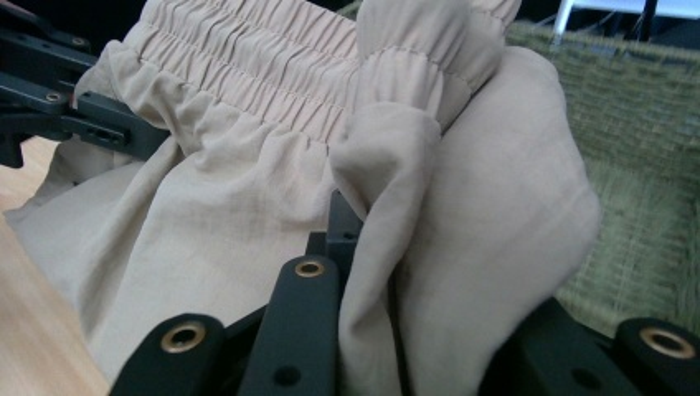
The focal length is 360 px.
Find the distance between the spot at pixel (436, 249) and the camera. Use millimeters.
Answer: 64 millimeters or so.
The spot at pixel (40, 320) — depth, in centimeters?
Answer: Approximately 30.2 centimeters.
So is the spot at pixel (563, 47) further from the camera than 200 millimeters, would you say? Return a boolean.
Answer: True
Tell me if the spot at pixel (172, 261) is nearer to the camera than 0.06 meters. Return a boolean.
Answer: False
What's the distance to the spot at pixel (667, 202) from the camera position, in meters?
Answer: The spot at pixel (667, 202) sits about 0.315 meters away.
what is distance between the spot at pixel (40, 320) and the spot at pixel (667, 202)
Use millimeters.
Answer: Around 553 millimeters, point to point.
